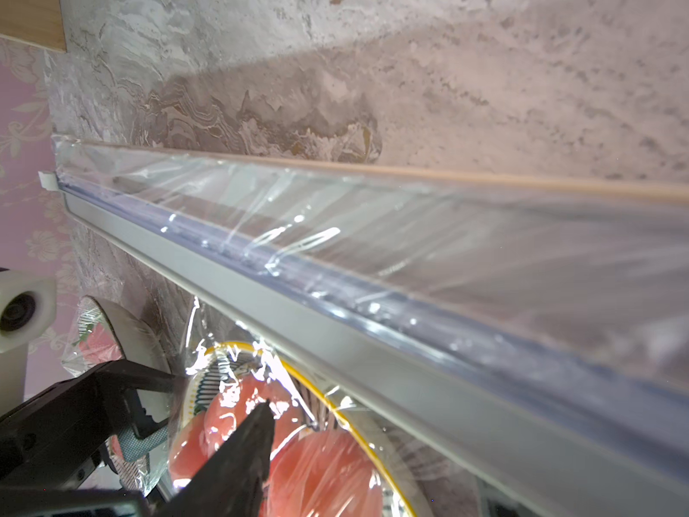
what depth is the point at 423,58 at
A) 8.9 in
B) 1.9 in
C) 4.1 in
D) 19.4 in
C
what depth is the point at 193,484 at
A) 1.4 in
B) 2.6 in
B
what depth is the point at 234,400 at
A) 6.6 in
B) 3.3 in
A
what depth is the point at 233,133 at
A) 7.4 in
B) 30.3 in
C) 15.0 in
A
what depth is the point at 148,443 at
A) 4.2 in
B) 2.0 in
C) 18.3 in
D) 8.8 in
D
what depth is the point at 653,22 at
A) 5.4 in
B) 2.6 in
B
